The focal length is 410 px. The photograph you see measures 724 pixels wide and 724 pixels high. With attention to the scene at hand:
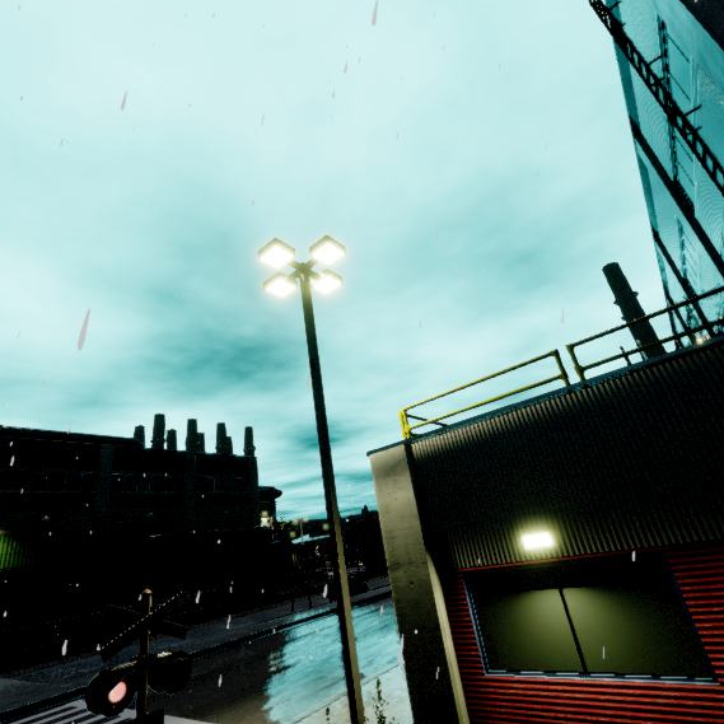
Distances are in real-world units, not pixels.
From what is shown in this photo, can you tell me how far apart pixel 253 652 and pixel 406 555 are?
14.2m

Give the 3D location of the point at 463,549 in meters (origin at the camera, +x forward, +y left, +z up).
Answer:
(7.28, -1.82, -3.37)

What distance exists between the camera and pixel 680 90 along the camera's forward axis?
10008 millimetres

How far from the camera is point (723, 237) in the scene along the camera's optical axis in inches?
448

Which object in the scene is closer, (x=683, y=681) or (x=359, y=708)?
(x=683, y=681)

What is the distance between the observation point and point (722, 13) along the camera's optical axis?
6616mm

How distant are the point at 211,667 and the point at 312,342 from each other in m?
14.6

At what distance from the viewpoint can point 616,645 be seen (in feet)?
18.9

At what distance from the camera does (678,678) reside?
525 centimetres

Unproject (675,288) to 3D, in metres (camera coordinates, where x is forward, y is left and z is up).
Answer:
(23.39, -17.70, 4.15)

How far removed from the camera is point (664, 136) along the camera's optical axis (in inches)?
484

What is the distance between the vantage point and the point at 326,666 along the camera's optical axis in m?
13.3

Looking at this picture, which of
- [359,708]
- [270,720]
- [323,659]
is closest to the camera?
[359,708]

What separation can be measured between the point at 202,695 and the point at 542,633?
11.4 m

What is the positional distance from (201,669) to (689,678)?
16735 mm

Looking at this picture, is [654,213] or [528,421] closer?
[528,421]

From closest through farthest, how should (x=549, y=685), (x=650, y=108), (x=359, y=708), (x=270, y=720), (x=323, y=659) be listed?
(x=549, y=685)
(x=359, y=708)
(x=270, y=720)
(x=650, y=108)
(x=323, y=659)

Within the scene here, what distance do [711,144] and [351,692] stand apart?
13.4 meters

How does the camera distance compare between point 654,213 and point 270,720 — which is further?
point 654,213

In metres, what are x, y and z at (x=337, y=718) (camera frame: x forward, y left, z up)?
(8.18, 0.50, -7.29)

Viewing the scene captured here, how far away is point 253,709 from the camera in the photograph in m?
10.3

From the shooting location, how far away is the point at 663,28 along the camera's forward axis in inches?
360

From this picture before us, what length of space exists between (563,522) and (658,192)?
52.7 feet
